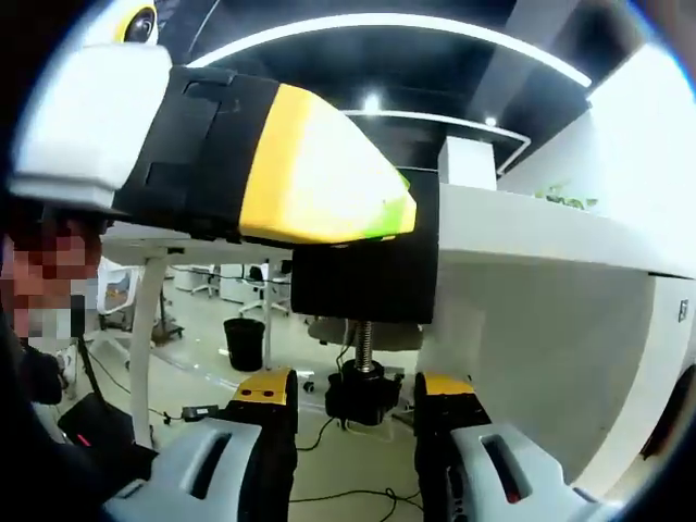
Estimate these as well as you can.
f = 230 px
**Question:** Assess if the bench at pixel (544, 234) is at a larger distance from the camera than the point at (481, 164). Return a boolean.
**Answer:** False

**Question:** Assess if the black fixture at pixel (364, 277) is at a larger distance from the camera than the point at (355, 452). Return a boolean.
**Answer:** False

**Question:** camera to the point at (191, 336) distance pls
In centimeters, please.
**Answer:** 144.4 cm.

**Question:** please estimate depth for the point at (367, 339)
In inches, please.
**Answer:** 3.7 in.

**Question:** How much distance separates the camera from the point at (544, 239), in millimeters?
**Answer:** 66 mm.

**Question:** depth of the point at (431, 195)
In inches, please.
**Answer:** 2.7 in.

